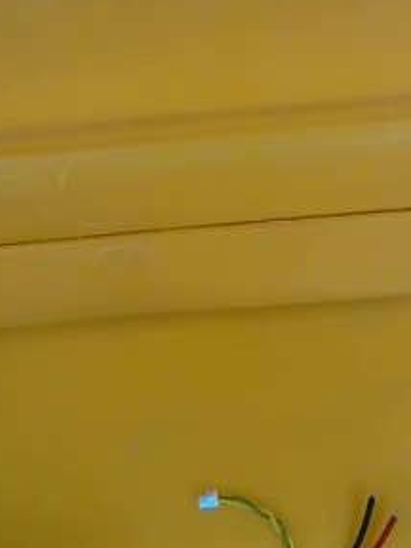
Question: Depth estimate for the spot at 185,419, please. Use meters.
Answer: About 0.211 meters from the camera.

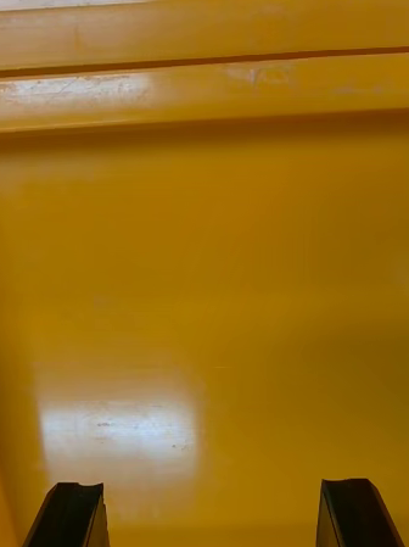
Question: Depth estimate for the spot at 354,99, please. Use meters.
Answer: About 0.138 meters from the camera.

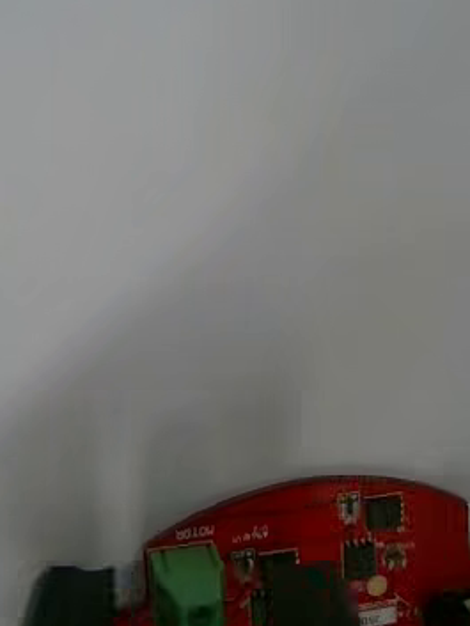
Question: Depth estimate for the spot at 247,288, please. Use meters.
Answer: About 0.102 meters from the camera.

